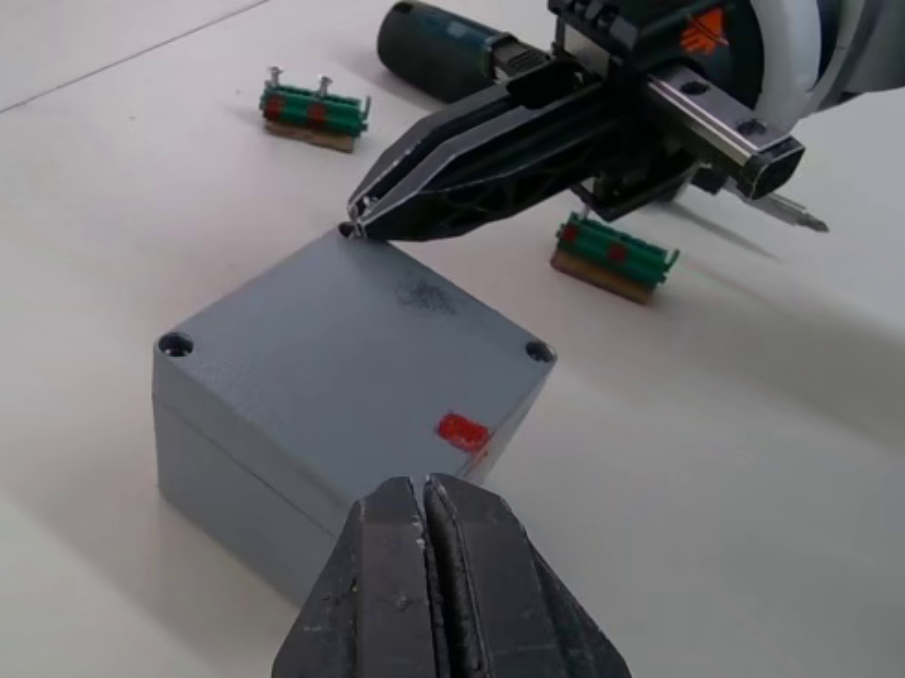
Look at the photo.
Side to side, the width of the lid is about 71 mm.
